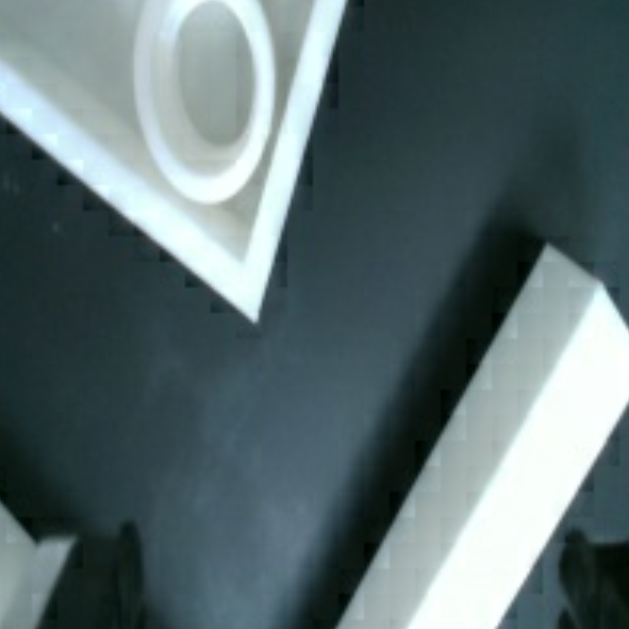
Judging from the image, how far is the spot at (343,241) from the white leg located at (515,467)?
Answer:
The actual distance between the spot at (343,241) and the white leg located at (515,467) is close to 61 mm.
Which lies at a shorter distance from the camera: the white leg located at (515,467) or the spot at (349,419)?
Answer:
When the white leg located at (515,467) and the spot at (349,419) are compared by distance to the camera, the closer is the white leg located at (515,467).
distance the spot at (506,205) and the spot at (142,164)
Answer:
The real-world distance between the spot at (506,205) and the spot at (142,164) is approximately 107 mm.
